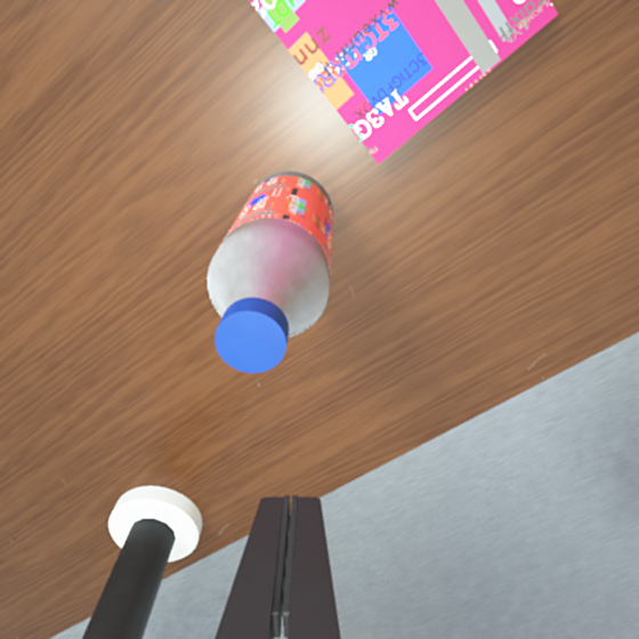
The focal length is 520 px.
How much extra distance from the camera does the point at column 235, row 517 have compared with the bottle at column 272, row 271, in mm? Answer: 295 millimeters.
Estimate how far the point at column 536, row 159 lies from the point at column 407, row 447 in the physical scene. Use mm. Answer: 268 millimeters.
How far from the camera would you say the point at column 496, row 543 is, in mm? Answer: 1656 millimeters.
The point at column 11, row 90 or the point at column 407, row 447: which one is farther away from the camera? Answer: The point at column 407, row 447.
Distance of the bottle at column 272, row 271 relative to the point at column 235, row 517, in mm? Answer: 376 millimeters.
Quick one: depth of the point at column 536, row 159, in mm? Answer: 357 millimeters.
what is distance of the point at column 147, row 217 to the camera
Use mm. Answer: 388 millimeters.
Distance of the point at column 106, row 104 from the lens, in mm? Answer: 352 millimeters.
